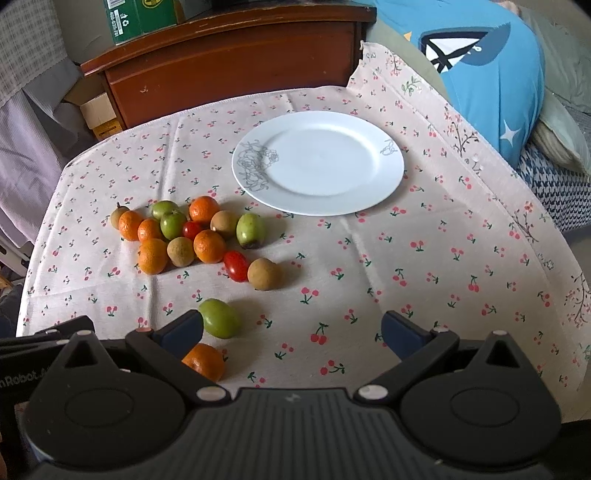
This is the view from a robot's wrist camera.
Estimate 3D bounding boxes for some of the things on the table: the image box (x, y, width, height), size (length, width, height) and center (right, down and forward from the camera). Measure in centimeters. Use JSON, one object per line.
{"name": "orange tangerine", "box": [138, 238, 30, 37], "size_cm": [3.0, 2.7, 2.6], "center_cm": [-13.3, 1.8, 23.8]}
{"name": "orange tangerine", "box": [193, 230, 33, 33], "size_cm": [2.8, 2.2, 2.5], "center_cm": [-7.6, 0.9, 24.2]}

